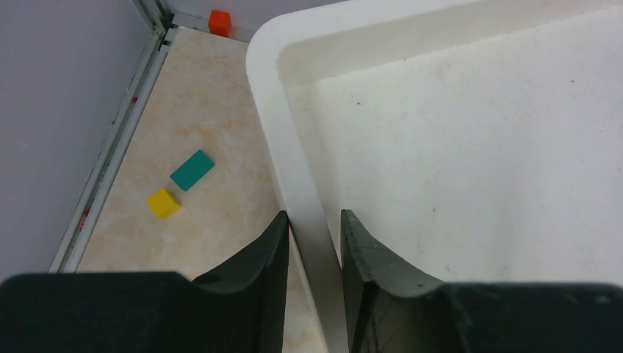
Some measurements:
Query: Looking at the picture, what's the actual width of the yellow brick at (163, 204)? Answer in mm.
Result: 29
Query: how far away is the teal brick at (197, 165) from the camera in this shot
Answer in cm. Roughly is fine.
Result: 40
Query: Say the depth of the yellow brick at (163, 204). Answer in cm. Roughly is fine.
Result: 37
